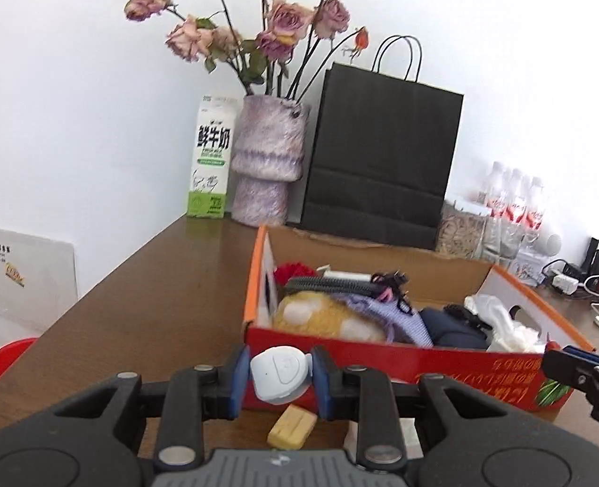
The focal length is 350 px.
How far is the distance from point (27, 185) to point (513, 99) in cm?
125.0

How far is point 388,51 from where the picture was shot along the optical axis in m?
0.63

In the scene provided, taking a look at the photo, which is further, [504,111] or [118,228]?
[118,228]

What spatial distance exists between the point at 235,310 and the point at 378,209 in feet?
1.23

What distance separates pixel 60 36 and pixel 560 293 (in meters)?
1.33

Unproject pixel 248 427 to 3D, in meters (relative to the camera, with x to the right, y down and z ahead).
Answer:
(-0.034, 0.123, 0.212)

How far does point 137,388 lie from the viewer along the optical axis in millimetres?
84

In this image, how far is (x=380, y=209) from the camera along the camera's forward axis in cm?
63.6

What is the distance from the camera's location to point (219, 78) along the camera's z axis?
2.206ft

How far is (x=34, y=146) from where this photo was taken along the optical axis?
71.0 cm

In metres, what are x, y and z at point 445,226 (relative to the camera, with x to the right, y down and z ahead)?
(0.285, -0.037, 0.647)

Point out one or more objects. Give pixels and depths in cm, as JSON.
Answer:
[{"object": "milk carton", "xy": [210, 158], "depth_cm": 63.2}]

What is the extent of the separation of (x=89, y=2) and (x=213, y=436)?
94.3cm

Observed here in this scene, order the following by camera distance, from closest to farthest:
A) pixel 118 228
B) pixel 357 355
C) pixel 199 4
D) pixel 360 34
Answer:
pixel 357 355 → pixel 360 34 → pixel 199 4 → pixel 118 228

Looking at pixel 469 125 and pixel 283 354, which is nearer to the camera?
pixel 283 354

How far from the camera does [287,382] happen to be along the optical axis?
12.3 centimetres

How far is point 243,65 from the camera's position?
0.56 m

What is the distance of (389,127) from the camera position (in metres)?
0.60
